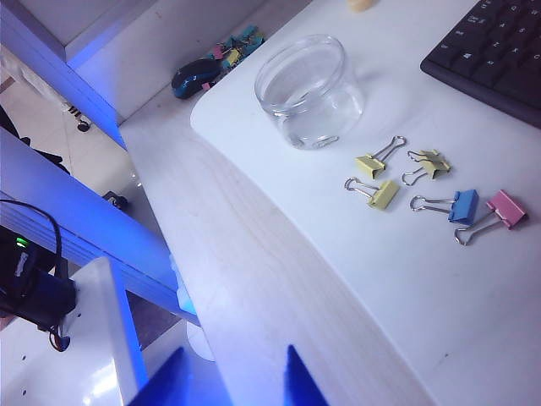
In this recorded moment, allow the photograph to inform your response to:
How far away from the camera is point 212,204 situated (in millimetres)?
529

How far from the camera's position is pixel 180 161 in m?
0.62

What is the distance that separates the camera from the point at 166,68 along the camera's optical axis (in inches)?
29.51

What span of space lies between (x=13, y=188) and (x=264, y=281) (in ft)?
1.76

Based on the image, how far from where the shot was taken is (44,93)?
2390 mm

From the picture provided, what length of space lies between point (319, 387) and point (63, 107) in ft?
9.61

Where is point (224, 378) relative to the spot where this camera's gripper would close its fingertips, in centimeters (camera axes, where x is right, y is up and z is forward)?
(-4.2, -13.8, 28.8)

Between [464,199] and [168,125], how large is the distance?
0.54 metres

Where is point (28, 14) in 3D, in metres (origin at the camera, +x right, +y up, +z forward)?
(-0.397, 0.300, 0.615)

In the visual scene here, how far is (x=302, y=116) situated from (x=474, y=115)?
6.12 inches

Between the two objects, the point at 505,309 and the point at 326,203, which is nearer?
the point at 505,309

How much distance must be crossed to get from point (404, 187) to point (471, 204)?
0.06m

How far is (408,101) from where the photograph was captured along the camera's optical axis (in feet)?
1.26

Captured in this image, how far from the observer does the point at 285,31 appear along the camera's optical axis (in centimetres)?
56.5

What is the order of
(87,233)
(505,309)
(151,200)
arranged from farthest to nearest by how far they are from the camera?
(87,233) > (151,200) > (505,309)

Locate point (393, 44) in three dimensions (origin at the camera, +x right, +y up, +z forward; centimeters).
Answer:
(13.5, 17.9, 44.1)

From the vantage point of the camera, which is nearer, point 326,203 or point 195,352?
point 326,203

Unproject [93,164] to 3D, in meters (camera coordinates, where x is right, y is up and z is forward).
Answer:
(-1.112, 0.227, 2.359)

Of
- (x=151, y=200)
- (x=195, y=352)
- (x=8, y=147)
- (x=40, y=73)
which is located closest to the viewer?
(x=151, y=200)

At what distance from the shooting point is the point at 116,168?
221.1 centimetres

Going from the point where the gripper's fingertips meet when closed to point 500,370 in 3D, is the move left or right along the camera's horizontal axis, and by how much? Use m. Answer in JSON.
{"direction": "right", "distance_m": 0.148}

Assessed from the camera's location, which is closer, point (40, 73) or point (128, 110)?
point (40, 73)

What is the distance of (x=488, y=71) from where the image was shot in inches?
13.05

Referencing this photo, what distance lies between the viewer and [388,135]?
374 mm

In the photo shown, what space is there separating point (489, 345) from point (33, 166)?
0.80 metres

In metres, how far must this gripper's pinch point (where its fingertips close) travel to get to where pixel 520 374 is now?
0.22

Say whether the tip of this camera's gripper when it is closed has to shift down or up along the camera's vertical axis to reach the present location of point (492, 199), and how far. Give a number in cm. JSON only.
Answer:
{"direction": "up", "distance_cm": 3.9}
